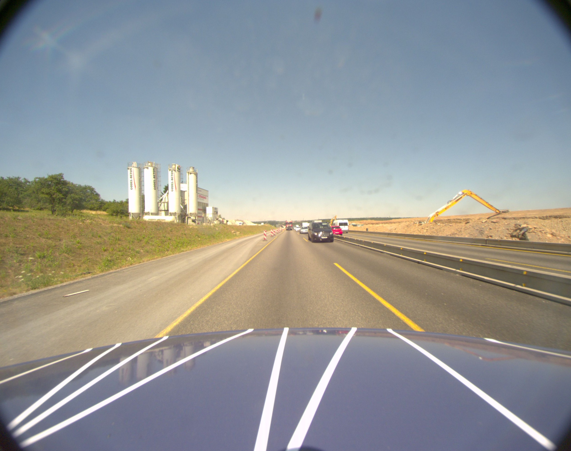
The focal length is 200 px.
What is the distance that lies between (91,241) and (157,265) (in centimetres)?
605

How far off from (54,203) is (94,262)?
230ft

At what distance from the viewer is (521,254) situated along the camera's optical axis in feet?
32.0

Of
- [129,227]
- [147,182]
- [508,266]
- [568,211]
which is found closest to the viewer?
[508,266]

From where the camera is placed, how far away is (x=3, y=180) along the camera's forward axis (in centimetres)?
7092

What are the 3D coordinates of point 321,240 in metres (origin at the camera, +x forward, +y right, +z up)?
(20.38, 3.51, -1.34)

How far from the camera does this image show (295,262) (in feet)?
29.7

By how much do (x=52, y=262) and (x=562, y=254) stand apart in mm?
22479

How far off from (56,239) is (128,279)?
7.52 meters

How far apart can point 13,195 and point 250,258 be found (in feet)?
282

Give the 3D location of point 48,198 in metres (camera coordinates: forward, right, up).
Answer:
(55.02, -65.39, 8.06)

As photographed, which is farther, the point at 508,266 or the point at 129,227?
the point at 129,227

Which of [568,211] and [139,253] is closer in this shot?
[139,253]

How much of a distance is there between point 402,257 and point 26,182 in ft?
403

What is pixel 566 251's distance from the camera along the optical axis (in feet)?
28.6

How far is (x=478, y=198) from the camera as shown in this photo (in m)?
39.7

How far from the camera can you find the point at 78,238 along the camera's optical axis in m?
11.7

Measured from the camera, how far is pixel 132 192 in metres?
52.7

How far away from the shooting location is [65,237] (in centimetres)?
1105

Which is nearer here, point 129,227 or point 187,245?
point 129,227

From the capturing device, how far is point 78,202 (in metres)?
56.8

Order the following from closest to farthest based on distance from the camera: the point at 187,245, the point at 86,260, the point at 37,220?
the point at 86,260, the point at 37,220, the point at 187,245

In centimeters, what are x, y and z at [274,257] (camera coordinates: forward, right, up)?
(1058, -65, -159)
